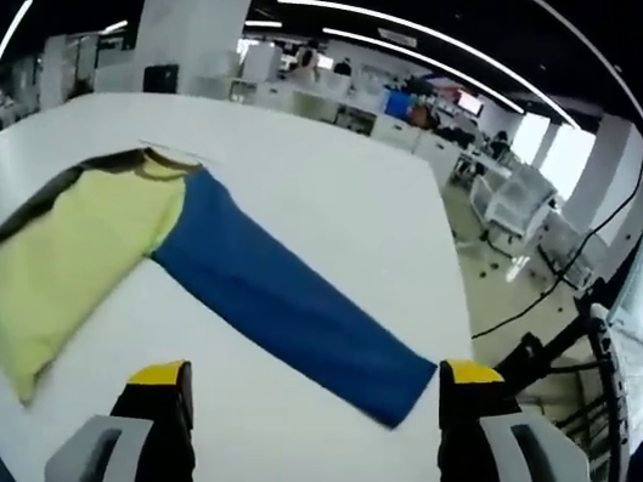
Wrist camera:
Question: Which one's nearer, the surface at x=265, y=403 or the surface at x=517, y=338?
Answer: surface at x=265, y=403

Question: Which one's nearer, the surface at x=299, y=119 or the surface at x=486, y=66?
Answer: surface at x=299, y=119

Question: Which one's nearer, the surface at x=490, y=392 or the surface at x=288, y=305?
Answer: surface at x=490, y=392

